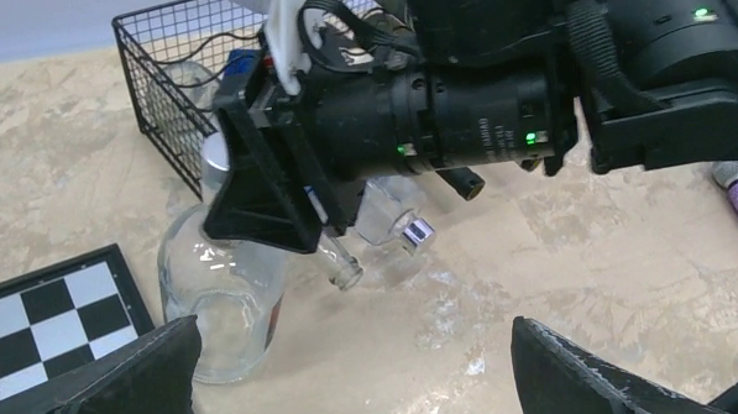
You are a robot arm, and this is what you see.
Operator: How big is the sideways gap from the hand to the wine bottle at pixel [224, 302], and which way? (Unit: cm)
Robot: Left 10.1 centimetres
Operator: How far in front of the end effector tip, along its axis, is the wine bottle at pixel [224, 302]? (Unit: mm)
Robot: 130 millimetres
